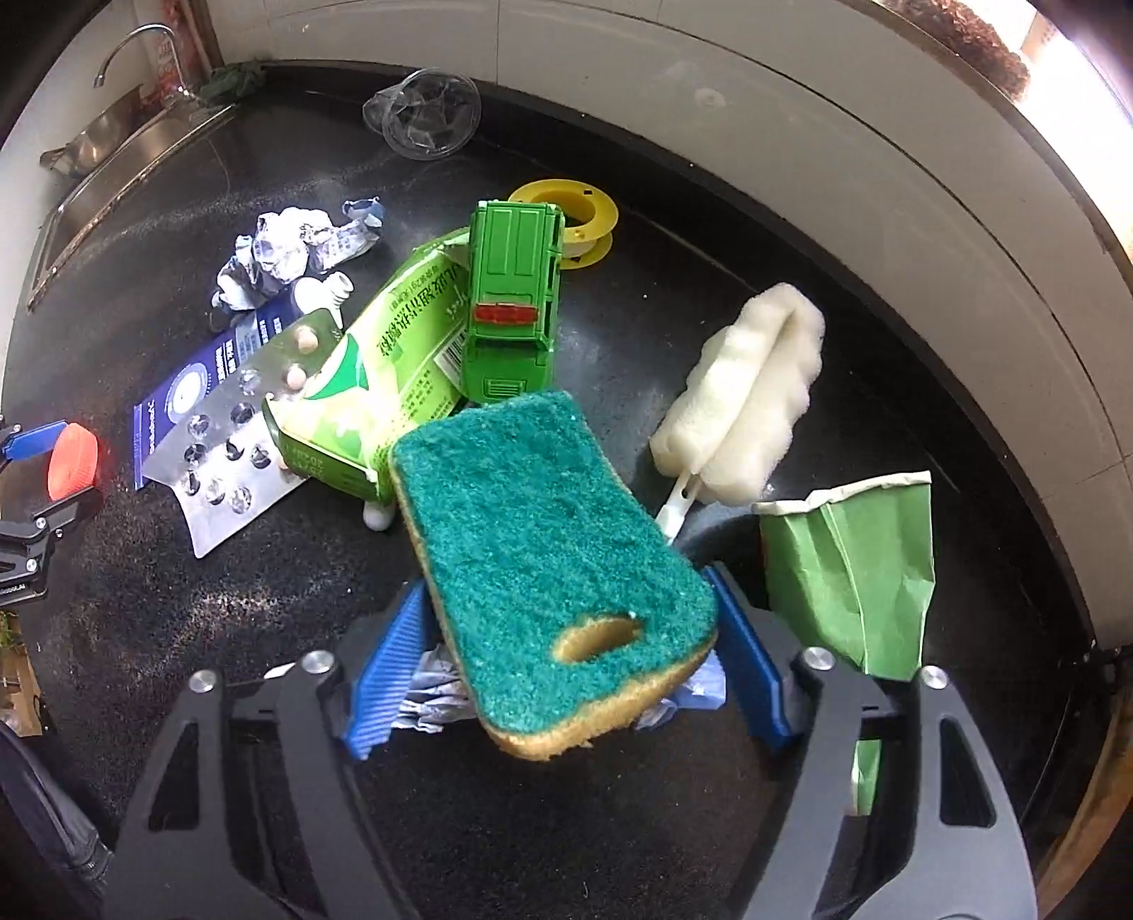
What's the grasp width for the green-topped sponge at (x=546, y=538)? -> 60 mm
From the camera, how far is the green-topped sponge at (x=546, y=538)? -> 108 mm
